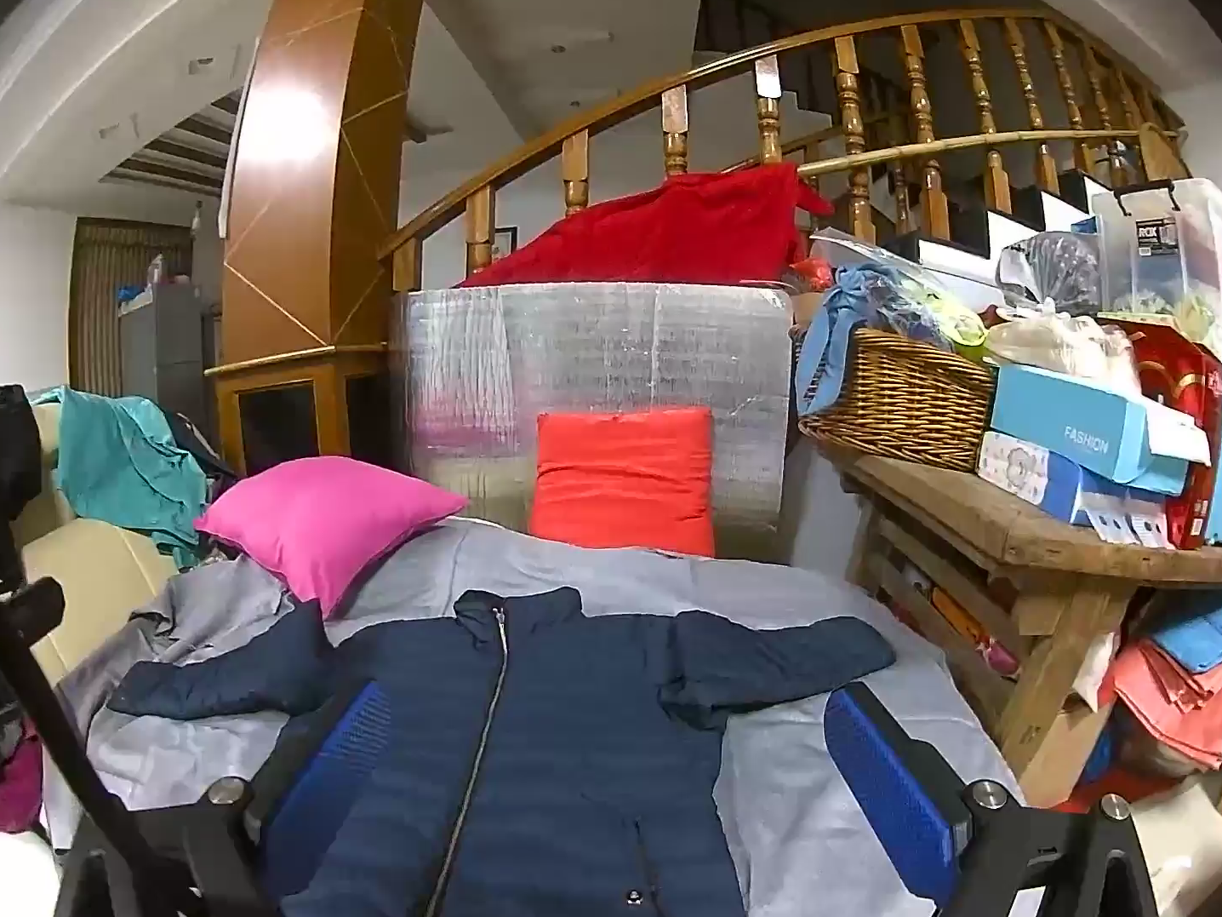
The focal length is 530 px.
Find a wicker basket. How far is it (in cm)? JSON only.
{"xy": [914, 401], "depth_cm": 75.3}
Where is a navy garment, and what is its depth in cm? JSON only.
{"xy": [587, 908], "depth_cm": 31.9}
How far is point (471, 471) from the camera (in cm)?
134.2
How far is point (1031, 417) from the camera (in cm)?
57.9
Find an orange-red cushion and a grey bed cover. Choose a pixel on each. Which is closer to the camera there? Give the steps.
Orange-red cushion: pixel (616, 478), depth ≈ 115.3 cm
Grey bed cover: pixel (833, 916), depth ≈ 30.2 cm
Depths: 30.2 < 115.3
Closer: grey bed cover
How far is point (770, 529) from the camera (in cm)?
127.7
